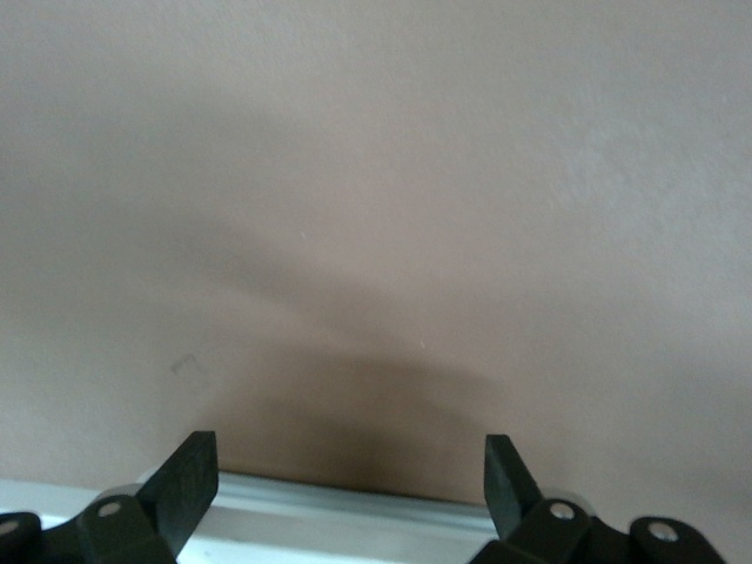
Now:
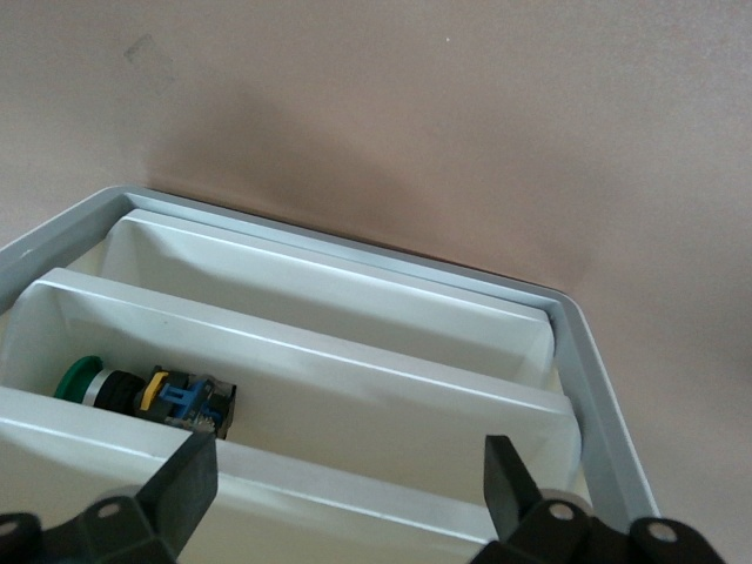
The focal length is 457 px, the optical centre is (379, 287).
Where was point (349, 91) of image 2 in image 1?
[351, 381]
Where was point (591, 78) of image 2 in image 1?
[534, 357]
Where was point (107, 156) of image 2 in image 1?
[147, 443]
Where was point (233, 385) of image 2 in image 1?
out of view
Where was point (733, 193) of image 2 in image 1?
[664, 423]
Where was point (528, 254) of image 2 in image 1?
hidden
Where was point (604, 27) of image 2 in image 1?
[535, 326]
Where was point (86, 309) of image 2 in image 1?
out of view
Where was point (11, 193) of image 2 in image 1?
[53, 480]
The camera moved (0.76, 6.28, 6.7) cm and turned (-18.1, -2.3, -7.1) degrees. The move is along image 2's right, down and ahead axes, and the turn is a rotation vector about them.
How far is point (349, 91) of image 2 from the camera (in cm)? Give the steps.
In image 1: (351, 381)
Lens distortion: small
Without the rotation = (351, 381) rotated by (18.1, 2.3, 7.1) degrees = (367, 232)
Disparity in y = 232 - 91 = 141 px
Pixels from centre = 232 - 287 = -55 px
Depth = (focal length × move down - pixels from centre × move ahead) / disparity = (457 × 6.28 - (-55) × 6.7) / 141 = (2869.96 - (-368.5)) / 141 = 3238.46 / 141 = 23.0 cm
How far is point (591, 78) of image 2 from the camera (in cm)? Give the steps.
In image 1: (534, 357)
Lens distortion: small
Without the rotation = (534, 357) rotated by (18.1, 2.3, 7.1) degrees = (553, 232)
Disparity in y = 232 - 78 = 154 px
Pixels from centre = 232 - 287 = -55 px
Depth = (focal length × move down - pixels from centre × move ahead) / disparity = (457 × 6.28 - (-55) × 6.7) / 154 = (2869.96 - (-368.5)) / 154 = 3238.46 / 154 = 21.0 cm
